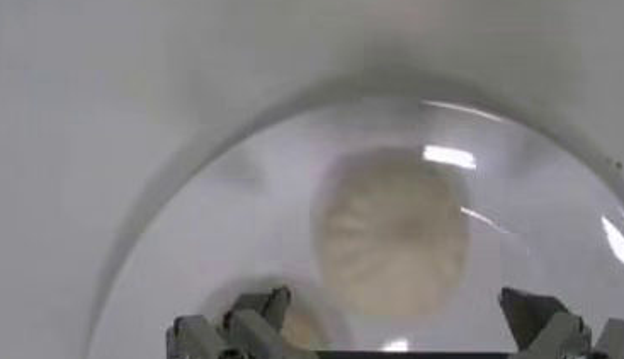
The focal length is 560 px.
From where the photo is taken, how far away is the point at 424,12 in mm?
320

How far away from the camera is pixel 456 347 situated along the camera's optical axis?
301mm

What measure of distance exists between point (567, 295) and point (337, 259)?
133mm

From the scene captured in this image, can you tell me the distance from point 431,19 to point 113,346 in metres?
0.243

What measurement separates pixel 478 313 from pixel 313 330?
9.1 cm

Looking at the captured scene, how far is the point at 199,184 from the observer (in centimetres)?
28.3

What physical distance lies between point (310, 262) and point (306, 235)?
0.015 metres

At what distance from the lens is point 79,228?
1.000 feet

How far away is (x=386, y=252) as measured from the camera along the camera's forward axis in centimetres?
29.9

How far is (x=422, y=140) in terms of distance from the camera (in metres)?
0.293

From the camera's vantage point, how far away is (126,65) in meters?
0.313

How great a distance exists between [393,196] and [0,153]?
207 mm

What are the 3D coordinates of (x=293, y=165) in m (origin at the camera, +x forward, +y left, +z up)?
(0.291, 0.009, 0.007)

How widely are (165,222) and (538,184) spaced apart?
19.7 cm

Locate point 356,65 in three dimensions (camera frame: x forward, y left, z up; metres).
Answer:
(0.316, -0.026, 0.065)

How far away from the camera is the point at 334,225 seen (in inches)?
11.69

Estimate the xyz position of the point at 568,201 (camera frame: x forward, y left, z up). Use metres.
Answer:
(0.298, -0.144, -0.012)

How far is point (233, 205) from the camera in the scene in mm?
288
